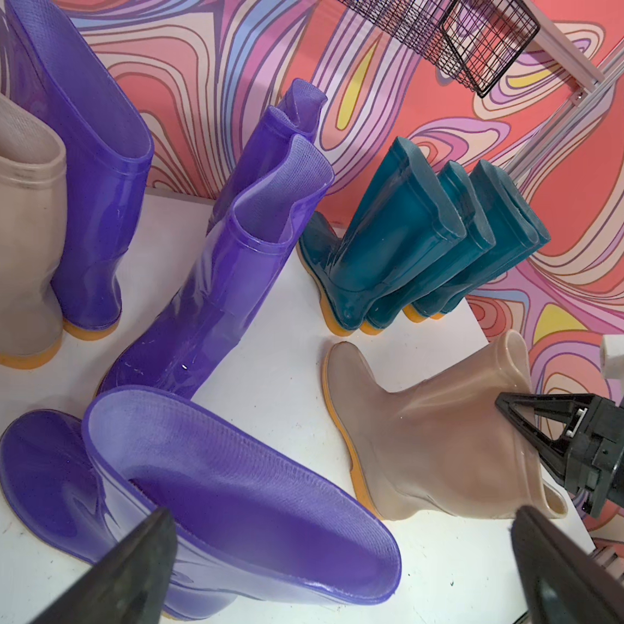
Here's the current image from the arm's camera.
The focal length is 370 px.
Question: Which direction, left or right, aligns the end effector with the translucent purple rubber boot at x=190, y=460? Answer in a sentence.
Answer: From the hand's current position, the translucent purple rubber boot at x=190, y=460 is to the left.

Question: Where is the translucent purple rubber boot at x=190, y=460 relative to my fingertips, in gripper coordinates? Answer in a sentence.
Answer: In the gripper's frame, the offset from the fingertips to the translucent purple rubber boot at x=190, y=460 is 91 millimeters to the left, 79 millimeters down and 98 millimeters forward.

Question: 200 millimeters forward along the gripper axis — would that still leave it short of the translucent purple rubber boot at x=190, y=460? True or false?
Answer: False.

